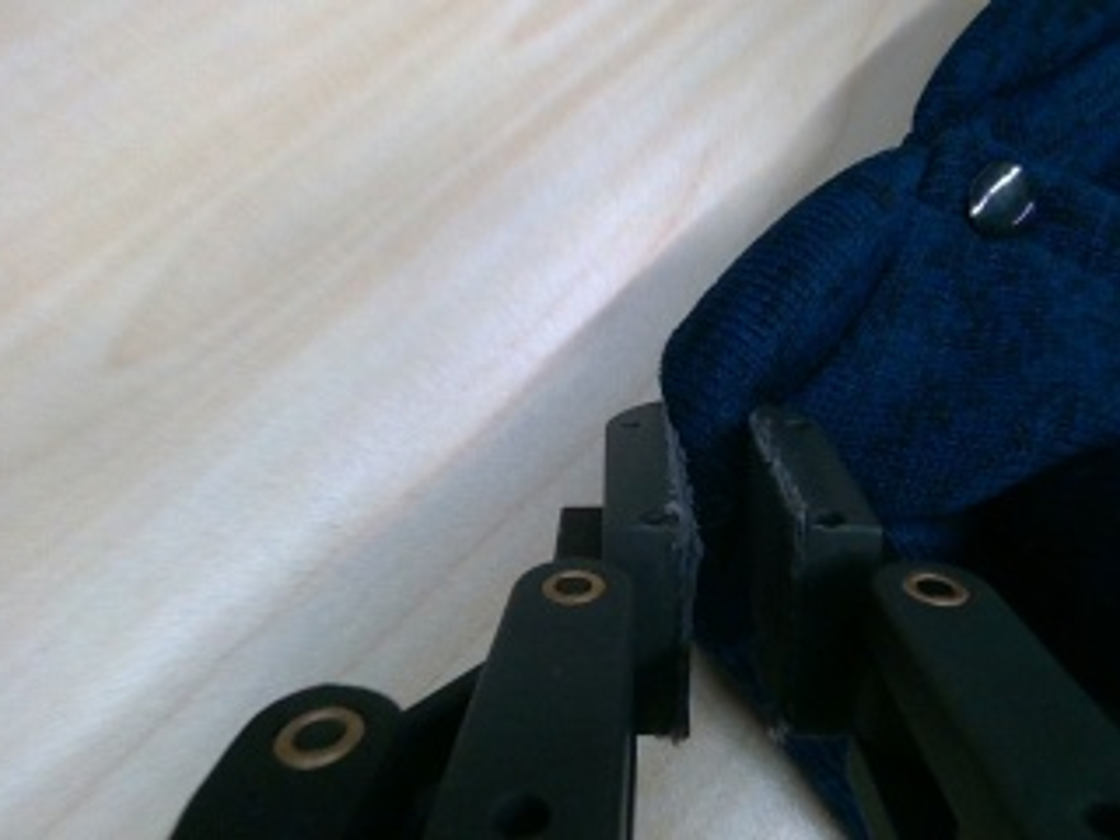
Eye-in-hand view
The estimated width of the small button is 0.4in.
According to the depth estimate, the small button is 4.5in from the camera.
